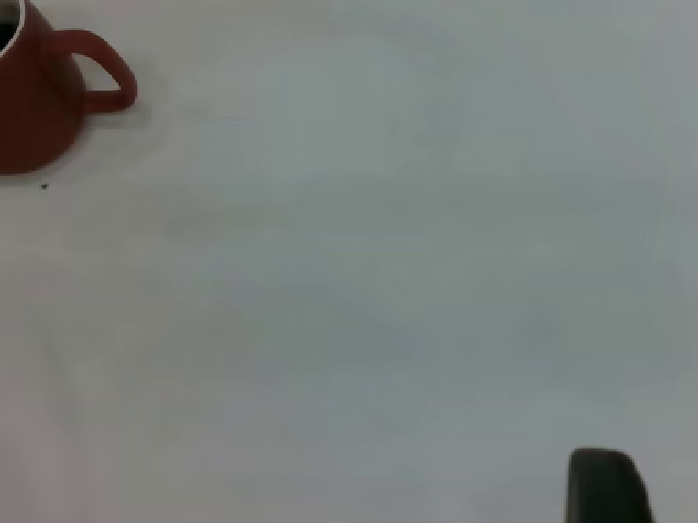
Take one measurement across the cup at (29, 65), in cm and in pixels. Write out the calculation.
Actual size ≈ 10.1 cm
Opposite edges: (29, 2), (29, 170)
Size in the image = 170 − 2 = 168 px
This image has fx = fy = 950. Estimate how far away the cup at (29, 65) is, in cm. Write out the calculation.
Depth = focal length × actual size / size in the image = 950 × 10.1 / 168 = 57.1 cm
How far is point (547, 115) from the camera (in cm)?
58.1
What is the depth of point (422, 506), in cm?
46.7
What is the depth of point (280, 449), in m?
0.483
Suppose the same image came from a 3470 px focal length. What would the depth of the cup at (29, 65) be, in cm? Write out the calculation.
Depth = focal length × actual size / size in the image = 3470 × 10.1 / 168 = 208.6 cm
